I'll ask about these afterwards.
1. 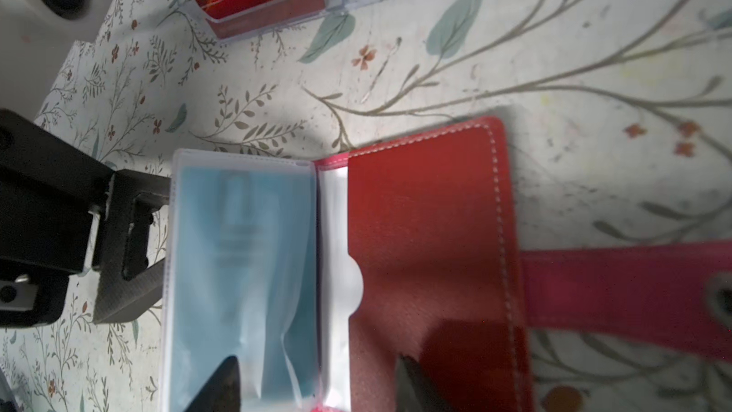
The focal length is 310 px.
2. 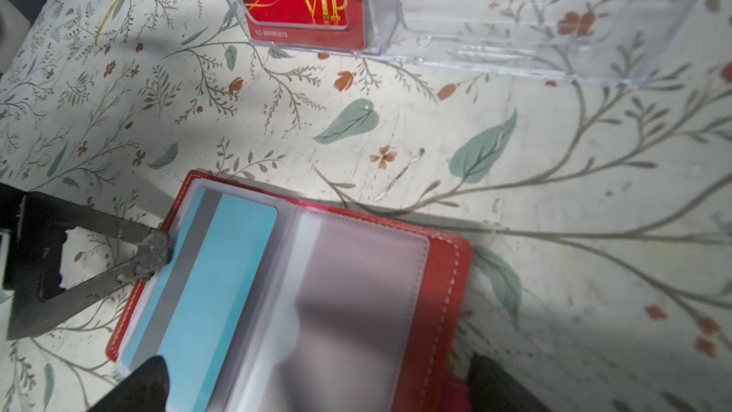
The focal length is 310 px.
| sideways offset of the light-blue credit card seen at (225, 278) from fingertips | Left: 41 mm |
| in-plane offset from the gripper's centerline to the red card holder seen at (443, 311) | Right: 41 mm, then up: 13 mm |
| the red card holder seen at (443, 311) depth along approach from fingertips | 11 mm |
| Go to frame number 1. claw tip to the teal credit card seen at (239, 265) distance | 47 mm |
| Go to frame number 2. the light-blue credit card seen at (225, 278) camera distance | 136 mm |
